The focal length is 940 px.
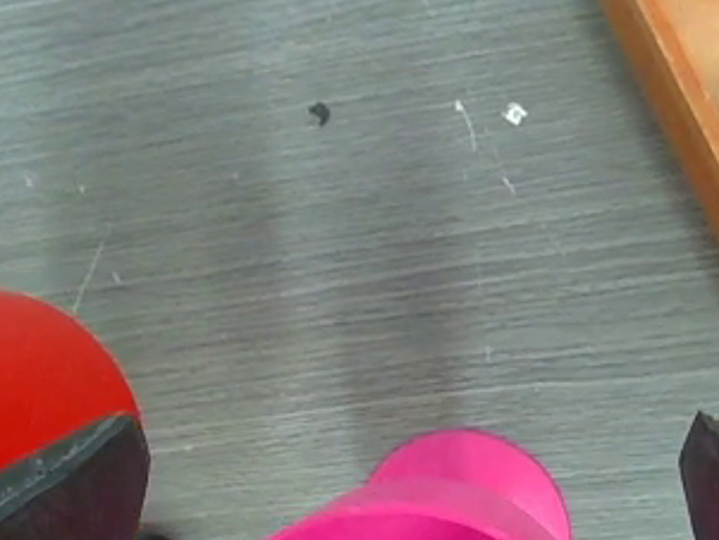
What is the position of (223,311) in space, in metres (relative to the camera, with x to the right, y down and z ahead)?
(-0.048, 0.015, 0.337)

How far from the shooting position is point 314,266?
333 mm

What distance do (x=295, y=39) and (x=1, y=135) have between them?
115mm

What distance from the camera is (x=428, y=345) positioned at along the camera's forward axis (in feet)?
1.060

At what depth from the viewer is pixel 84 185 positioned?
0.350 meters

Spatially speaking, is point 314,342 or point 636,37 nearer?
point 636,37

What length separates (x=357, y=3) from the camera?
0.337 metres

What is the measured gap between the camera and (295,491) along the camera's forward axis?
327mm

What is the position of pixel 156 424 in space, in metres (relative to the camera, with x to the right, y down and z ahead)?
(-0.072, 0.055, 0.338)

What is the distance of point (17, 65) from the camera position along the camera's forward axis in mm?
359

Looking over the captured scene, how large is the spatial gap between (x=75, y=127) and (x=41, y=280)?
57 millimetres

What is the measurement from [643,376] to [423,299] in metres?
0.079

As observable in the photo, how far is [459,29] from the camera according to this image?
33.0 cm

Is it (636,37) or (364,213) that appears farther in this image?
(364,213)

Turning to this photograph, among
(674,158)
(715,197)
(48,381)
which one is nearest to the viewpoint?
(48,381)

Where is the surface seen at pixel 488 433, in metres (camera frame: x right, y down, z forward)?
(0.044, 0.056, 0.315)

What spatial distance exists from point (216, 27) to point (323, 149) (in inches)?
2.36

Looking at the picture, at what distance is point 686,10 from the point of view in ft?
1.025

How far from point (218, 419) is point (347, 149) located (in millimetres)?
106

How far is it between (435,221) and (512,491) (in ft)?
0.314

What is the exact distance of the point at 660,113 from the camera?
12.15 inches

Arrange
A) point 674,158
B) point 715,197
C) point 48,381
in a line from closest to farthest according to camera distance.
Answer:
1. point 48,381
2. point 715,197
3. point 674,158
